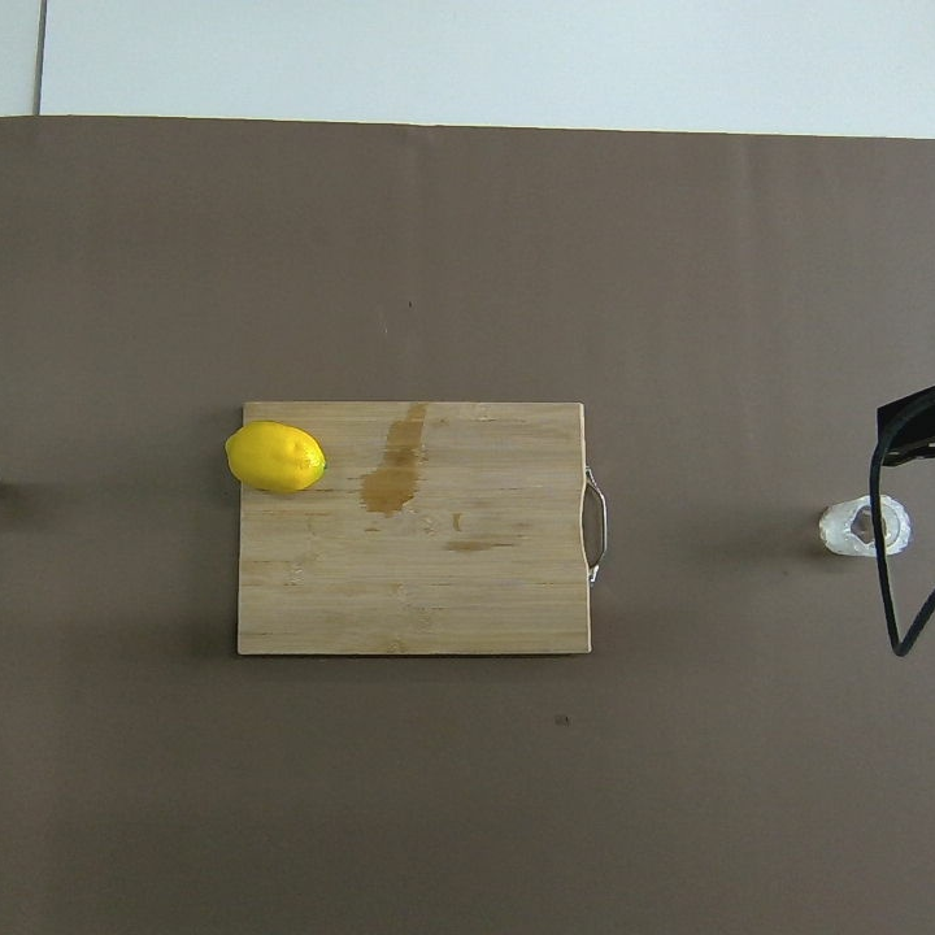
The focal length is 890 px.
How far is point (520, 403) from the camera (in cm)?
88.5
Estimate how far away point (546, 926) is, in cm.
82.3
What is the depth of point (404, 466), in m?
0.863
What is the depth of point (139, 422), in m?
0.886
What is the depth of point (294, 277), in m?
0.907
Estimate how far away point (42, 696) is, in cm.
84.4
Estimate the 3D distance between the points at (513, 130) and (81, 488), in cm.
57.5
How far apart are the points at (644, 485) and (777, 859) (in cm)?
37.1
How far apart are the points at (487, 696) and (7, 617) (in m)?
0.467
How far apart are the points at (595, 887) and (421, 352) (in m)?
0.536
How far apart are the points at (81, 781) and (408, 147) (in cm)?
70.6
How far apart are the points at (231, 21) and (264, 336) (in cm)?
35.0
